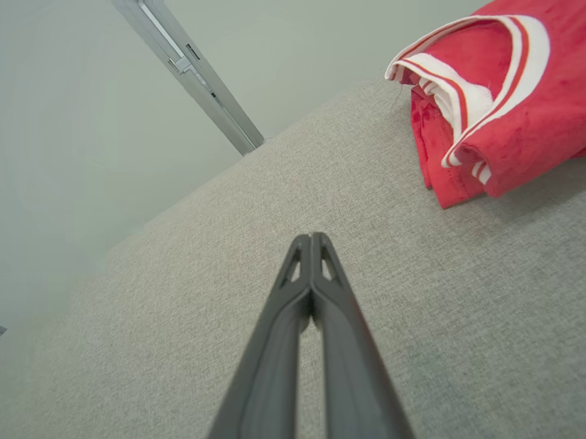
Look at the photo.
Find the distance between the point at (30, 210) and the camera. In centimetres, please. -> 69.7 centimetres
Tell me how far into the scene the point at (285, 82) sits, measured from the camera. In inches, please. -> 25.4 inches
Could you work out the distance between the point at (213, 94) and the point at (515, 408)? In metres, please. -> 0.671 metres
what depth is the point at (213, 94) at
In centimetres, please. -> 63.1 centimetres
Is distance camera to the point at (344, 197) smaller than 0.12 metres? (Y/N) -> N
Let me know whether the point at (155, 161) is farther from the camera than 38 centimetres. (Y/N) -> Y
